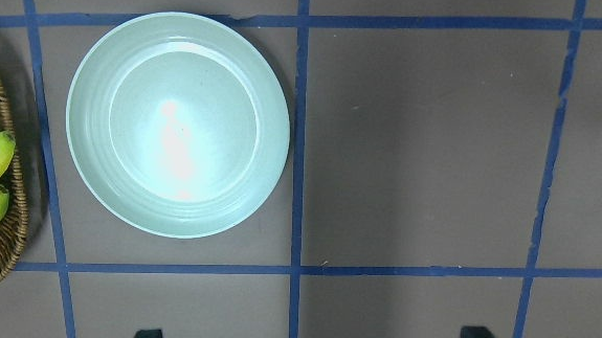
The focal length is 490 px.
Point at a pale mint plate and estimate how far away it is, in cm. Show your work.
Position in the image: (179, 126)
Endpoints: (177, 13), (177, 237)
Apparent size = 237 - 13 = 224 px
Physical size ≈ 19.7 cm
Depth = focal length * physical size / apparent size = 490 * 19.7 / 224 = 43.1 cm
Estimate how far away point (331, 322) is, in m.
0.521
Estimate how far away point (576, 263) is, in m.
0.497
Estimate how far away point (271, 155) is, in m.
0.447
